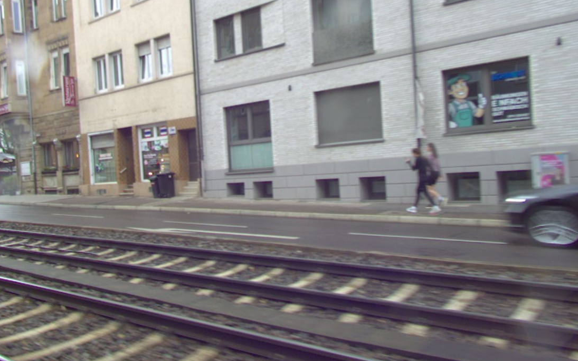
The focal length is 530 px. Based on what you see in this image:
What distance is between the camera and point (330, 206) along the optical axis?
1673cm

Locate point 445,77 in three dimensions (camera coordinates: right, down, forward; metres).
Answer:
(4.42, -2.86, 15.67)

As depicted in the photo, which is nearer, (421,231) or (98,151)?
(421,231)

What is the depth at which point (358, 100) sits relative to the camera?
17157 mm

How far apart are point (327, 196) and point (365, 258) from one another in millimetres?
10806

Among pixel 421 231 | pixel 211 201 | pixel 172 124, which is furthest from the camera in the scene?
pixel 172 124

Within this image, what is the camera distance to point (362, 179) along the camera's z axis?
1724 cm

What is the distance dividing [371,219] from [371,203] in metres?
2.69

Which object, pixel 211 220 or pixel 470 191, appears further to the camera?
pixel 470 191

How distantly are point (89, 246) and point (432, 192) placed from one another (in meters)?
8.52

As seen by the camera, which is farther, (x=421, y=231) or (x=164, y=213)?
(x=164, y=213)

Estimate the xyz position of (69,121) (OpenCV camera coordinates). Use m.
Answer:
(-11.34, -2.97, 26.18)

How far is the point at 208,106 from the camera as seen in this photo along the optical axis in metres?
20.5

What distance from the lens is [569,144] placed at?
13.9 metres

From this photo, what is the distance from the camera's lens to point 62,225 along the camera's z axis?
14.1 meters

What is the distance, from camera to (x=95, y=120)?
24949 millimetres

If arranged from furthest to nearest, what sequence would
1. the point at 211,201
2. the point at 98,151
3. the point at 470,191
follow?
the point at 98,151 > the point at 211,201 > the point at 470,191

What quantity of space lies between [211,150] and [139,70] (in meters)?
5.90

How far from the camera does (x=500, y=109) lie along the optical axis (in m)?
15.0

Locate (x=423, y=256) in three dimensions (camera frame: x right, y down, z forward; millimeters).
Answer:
(1802, 996, 7436)

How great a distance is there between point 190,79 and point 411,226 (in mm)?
11665

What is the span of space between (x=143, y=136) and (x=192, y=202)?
5.60 meters

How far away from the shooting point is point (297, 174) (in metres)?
18.4
